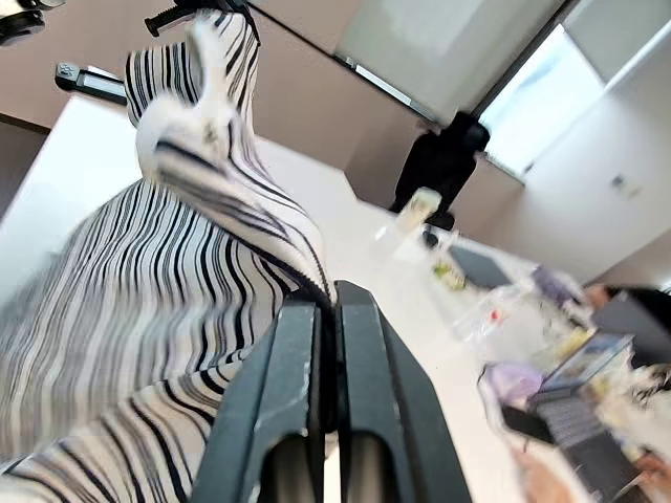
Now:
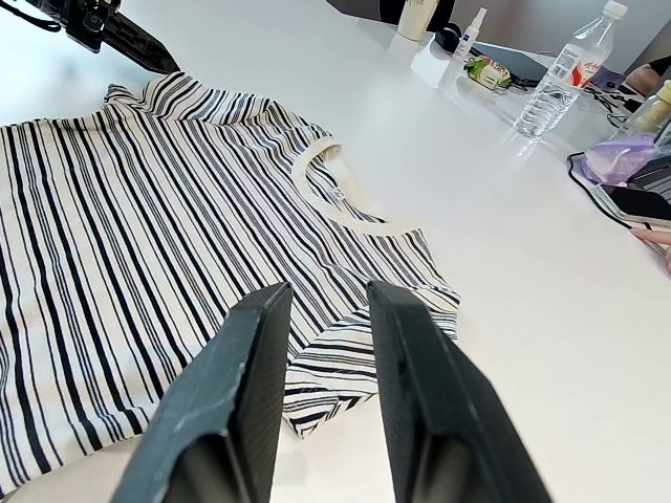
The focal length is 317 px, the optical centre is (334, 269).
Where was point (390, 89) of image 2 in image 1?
[366, 276]
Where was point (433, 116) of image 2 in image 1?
[389, 307]
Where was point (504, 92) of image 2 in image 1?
[458, 294]
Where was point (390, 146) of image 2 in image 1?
hidden
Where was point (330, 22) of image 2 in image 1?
[346, 205]
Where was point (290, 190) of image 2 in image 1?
hidden
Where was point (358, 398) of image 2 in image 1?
out of view
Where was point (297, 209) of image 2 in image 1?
hidden
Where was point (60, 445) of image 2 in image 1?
out of view
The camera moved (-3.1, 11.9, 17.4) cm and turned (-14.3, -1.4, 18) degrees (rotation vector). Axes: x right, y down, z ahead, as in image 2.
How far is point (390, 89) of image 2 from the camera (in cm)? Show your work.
In image 1: (366, 276)
Lens distortion: small
Corrected for the turn = (366, 276) rotated by (14.3, 1.4, -18) degrees = (363, 185)
Parallax in y = 185 - 89 = 96 px
Pixels from centre = 185 - 269 = -84 px
Depth = (focal length * move down - pixels from centre * move ahead) / parallax = (317 * 11.9 - (-84) * 17.4) / 96 = (3772.3 - (-1461.6)) / 96 = 5233.9 / 96 = 54.5 cm
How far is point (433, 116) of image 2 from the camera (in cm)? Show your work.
In image 1: (389, 307)
Lens distortion: small
Corrected for the turn = (389, 307) rotated by (14.3, 1.4, -18) degrees = (394, 208)
Parallax in y = 208 - 116 = 92 px
Pixels from centre = 208 - 269 = -61 px
Depth = (focal length * move down - pixels from centre * move ahead) / parallax = (317 * 11.9 - (-61) * 17.4) / 92 = (3772.3 - (-1061.4)) / 92 = 4833.7 / 92 = 52.5 cm
